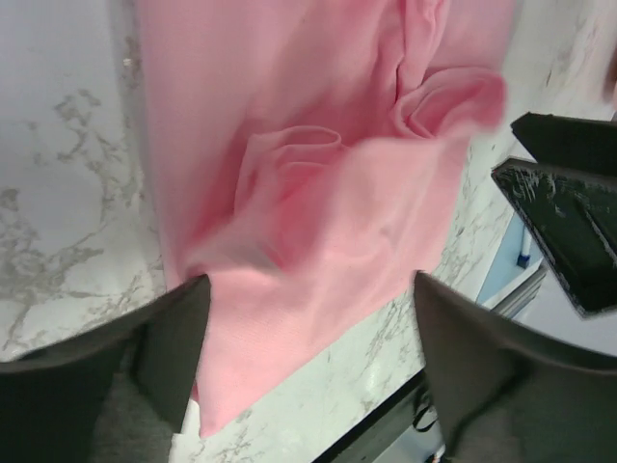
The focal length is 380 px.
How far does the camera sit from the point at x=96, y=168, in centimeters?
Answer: Depth: 12.5 centimeters.
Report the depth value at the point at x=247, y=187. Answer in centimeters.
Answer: Maybe 15.8 centimeters.
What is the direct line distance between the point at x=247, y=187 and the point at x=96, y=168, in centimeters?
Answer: Somewhere around 5.5 centimeters.
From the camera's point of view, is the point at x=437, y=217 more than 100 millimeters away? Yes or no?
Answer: Yes
